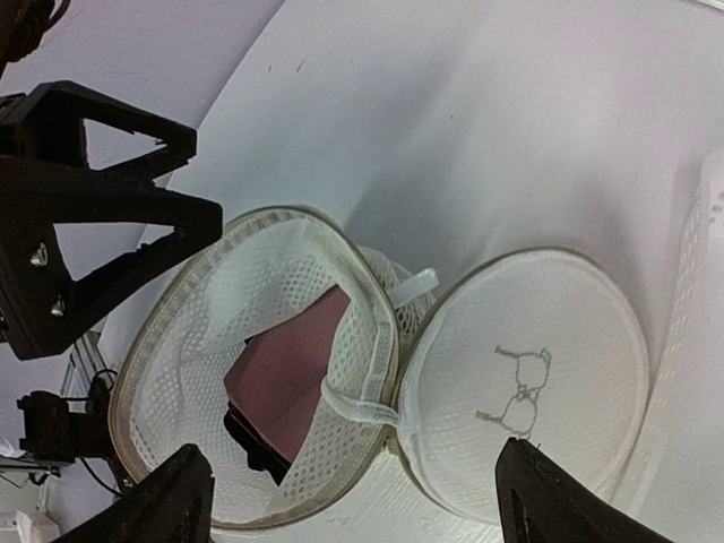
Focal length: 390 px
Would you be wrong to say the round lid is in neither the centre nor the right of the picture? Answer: Yes.
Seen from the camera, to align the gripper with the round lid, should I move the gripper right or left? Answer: Right.
